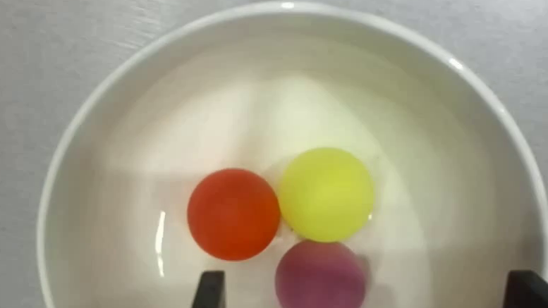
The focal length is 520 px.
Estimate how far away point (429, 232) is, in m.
0.221
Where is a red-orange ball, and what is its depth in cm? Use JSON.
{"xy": [234, 215], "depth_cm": 20.4}
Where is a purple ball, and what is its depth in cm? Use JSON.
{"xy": [320, 291], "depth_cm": 20.7}
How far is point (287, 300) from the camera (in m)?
0.211
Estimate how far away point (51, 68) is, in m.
0.237
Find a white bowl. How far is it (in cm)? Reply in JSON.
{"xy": [436, 135], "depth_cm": 19.3}
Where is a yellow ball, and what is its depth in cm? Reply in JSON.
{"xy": [328, 193], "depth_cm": 19.9}
